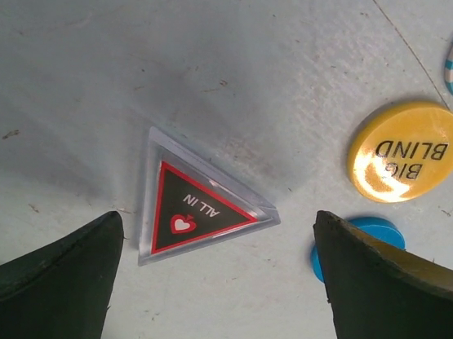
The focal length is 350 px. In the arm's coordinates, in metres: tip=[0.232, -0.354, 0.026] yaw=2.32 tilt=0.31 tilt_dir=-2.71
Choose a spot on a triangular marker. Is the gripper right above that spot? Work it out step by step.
Triangular marker: at (203, 209)
Spot straight below the gripper: (216, 209)
Error right in the picture: about -0.006 m
Error up in the picture: about 0.000 m
Picture right, in the arm's axes = (cos(yaw), sin(yaw)) = (cos(2.32), sin(2.32)) = (-0.681, 0.732)
Picture up, in the arm's axes = (-sin(yaw), cos(yaw)) = (-0.732, -0.681)
Move = error right * picture right + error up * picture up = -0.006 * (-0.681, 0.732) + 0.000 * (-0.732, -0.681) = (0.004, -0.004) m
New position = tip + move = (0.232, -0.354) + (0.004, -0.004) = (0.236, -0.358) m
Distance to move = sqrt(0.004^2 + (-0.004)^2) = 0.006 m
Lined up (within 0.02 m)? 0.006 < 0.02, so yes
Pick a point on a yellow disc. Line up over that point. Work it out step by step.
Yellow disc: at (408, 146)
Spot straight below the gripper: (216, 209)
Error right in the picture: about 0.081 m
Error up in the picture: about 0.026 m
Picture right, in the arm's axes = (cos(yaw), sin(yaw)) = (cos(2.32), sin(2.32)) = (-0.681, 0.732)
Picture up, in the arm's axes = (-sin(yaw), cos(yaw)) = (-0.732, -0.681)
Move = error right * picture right + error up * picture up = 0.081 * (-0.681, 0.732) + 0.026 * (-0.732, -0.681) = (-0.074, 0.042) m
New position = tip + move = (0.232, -0.354) + (-0.074, 0.042) = (0.158, -0.312) m
Distance to move = sqrt((-0.074)^2 + 0.042^2) = 0.085 m
Lined up already (within 0.02 m)? 0.085 >= 0.02, so no
